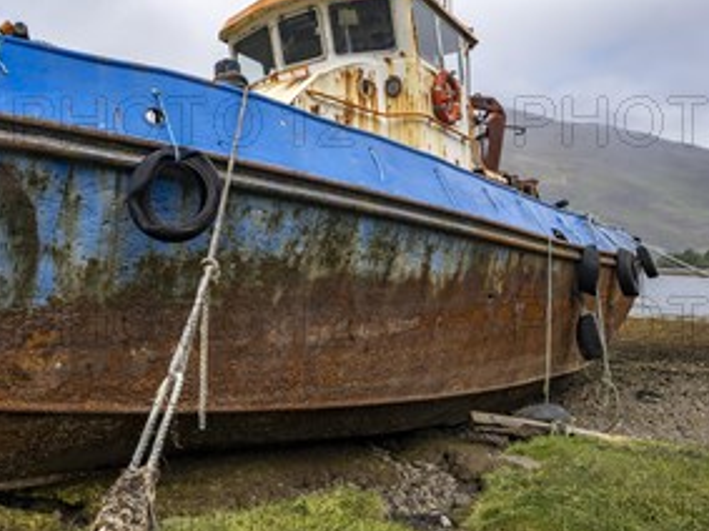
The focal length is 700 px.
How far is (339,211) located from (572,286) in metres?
5.22

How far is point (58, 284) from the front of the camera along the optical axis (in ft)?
13.4

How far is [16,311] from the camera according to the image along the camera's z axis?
3988mm

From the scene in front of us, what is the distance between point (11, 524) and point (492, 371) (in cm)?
491

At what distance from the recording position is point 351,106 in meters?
6.90

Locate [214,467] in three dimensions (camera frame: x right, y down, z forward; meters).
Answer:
(-1.09, 1.52, 5.41)

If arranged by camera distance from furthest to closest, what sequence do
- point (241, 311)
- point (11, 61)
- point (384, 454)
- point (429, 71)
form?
1. point (429, 71)
2. point (384, 454)
3. point (241, 311)
4. point (11, 61)

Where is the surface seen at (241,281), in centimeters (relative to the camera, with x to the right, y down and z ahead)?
(-80, 10, 481)

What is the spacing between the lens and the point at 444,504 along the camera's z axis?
544cm

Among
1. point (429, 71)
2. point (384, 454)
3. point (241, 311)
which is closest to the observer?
point (241, 311)

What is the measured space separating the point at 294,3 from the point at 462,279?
131 inches

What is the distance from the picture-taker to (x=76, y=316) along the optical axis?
4.20 m

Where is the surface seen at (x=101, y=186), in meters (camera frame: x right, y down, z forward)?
(-1.56, -0.49, 4.10)

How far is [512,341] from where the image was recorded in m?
7.91

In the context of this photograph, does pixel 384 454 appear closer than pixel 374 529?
No

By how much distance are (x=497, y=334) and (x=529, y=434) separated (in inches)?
39.0

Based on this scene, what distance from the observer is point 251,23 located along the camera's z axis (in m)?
7.47

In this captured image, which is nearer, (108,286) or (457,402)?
(108,286)

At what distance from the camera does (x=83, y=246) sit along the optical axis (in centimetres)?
413

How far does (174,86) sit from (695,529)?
423 centimetres

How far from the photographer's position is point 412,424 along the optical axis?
22.4ft

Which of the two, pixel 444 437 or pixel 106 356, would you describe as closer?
pixel 106 356

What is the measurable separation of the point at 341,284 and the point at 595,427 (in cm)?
493
